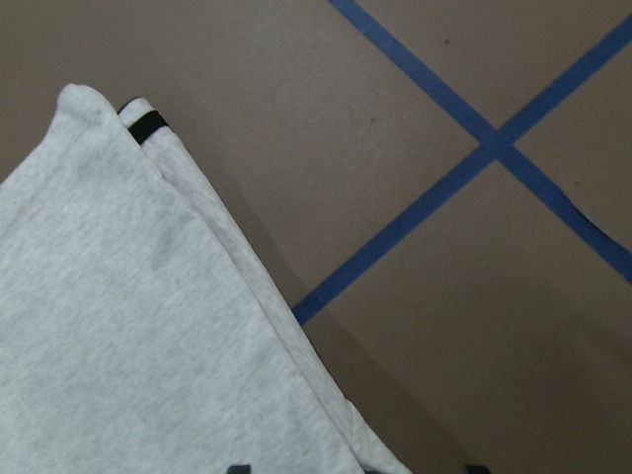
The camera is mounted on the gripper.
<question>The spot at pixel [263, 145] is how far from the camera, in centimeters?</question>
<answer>24.7 cm</answer>
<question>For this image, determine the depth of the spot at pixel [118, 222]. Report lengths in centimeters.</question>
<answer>25.0 cm</answer>
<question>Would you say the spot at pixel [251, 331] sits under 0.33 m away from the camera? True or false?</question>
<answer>true</answer>
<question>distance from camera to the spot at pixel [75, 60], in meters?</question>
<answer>0.289 m</answer>
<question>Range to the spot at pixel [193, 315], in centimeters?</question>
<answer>22.7 cm</answer>
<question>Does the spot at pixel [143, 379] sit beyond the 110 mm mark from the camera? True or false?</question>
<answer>true</answer>
